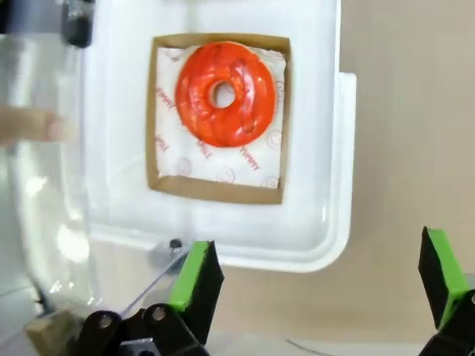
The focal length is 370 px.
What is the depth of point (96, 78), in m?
0.362
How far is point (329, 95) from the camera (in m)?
0.322
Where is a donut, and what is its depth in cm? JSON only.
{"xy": [233, 126], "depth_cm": 30.7}
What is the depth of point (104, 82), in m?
0.362
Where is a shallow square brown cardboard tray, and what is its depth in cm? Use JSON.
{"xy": [176, 185], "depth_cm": 33.6}
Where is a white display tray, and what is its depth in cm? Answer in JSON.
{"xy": [301, 234], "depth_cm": 33.3}
